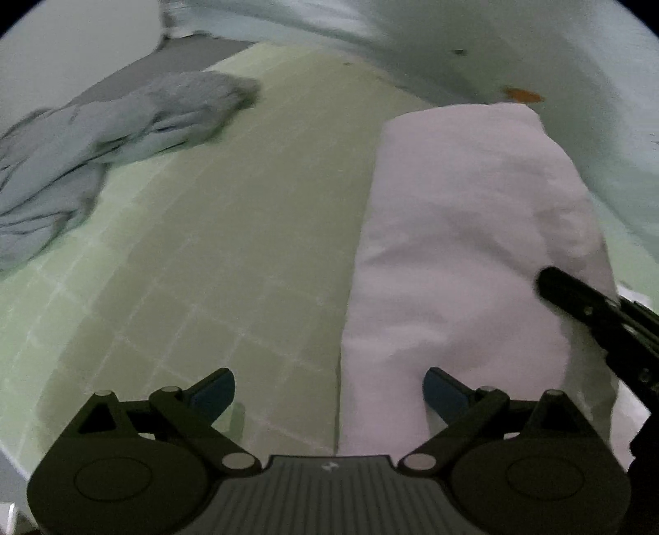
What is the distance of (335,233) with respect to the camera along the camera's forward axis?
0.24m

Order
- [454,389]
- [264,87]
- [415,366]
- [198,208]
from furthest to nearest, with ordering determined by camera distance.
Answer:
[264,87] → [198,208] → [415,366] → [454,389]

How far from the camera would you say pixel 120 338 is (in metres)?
0.17

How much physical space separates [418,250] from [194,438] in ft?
0.51

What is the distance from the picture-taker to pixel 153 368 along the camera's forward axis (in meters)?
0.17

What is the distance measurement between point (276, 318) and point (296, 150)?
17.4 cm

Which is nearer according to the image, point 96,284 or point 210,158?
point 96,284

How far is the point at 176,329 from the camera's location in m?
0.18

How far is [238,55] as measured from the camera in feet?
1.19

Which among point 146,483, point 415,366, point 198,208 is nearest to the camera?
point 146,483

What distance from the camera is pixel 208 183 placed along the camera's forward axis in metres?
0.23

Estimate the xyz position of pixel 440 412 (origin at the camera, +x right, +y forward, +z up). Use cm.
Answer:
(4.4, 12.2, -4.8)

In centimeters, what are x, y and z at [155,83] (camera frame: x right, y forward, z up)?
(-19.8, 22.9, 23.4)

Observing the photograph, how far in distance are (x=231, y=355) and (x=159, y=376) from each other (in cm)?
4.9

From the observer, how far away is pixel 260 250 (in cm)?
21.8

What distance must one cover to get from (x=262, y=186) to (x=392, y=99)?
265 mm

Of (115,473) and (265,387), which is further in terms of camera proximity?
(265,387)

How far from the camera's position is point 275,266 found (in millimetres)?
215

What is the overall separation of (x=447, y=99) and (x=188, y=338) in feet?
1.67

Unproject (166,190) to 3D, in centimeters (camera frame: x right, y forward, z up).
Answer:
(-14.6, 22.2, 9.3)

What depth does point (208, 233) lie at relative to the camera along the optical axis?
21.5 centimetres

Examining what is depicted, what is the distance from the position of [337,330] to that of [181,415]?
0.14 meters

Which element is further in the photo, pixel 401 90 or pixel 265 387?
pixel 401 90
